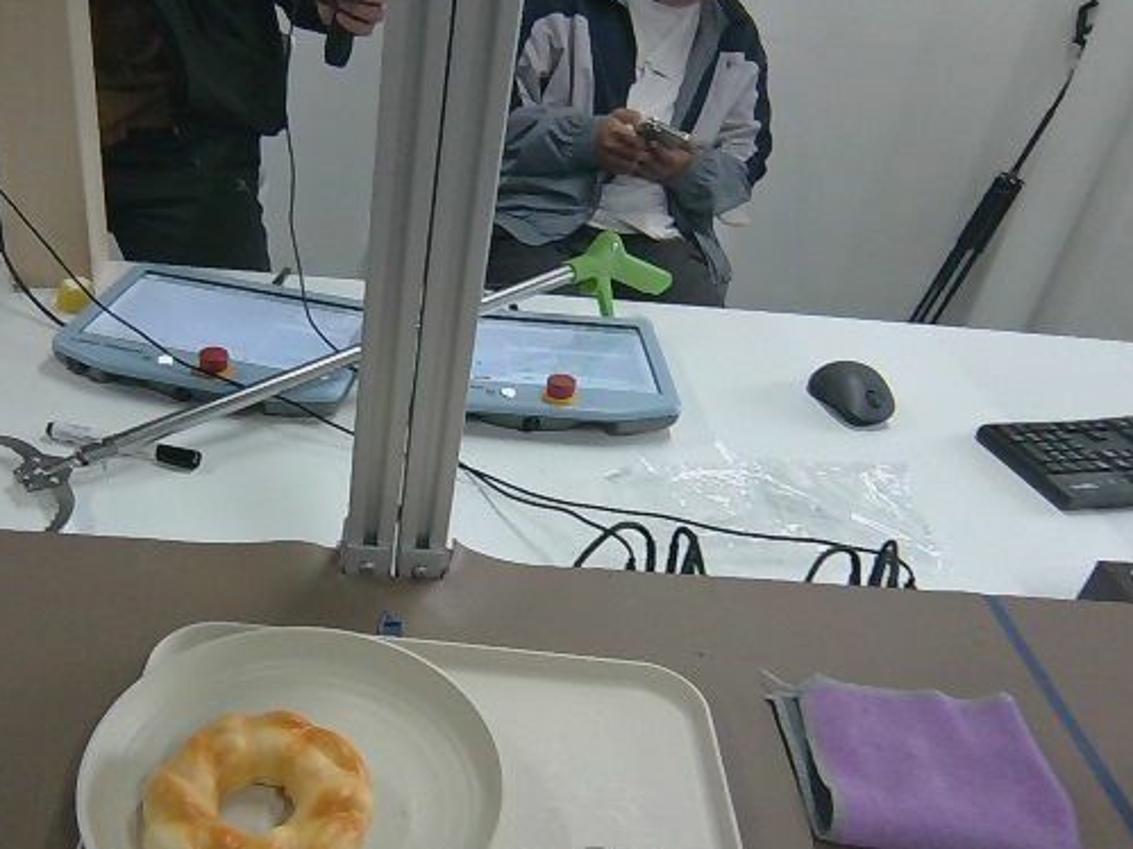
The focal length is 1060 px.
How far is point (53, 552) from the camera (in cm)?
60.9
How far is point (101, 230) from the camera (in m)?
1.076
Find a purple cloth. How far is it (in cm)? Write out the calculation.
Position in the image: (909, 770)
Edges: (788, 747), (1064, 791)
Size in pixels = √((1064 − 788)² + (791 − 747)²) = 279 px
True size ≈ 15.0 cm
Depth = focal length × true size ÷ size in pixels = 1060 × 15.0 ÷ 279 = 57.0 cm
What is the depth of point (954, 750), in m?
0.574
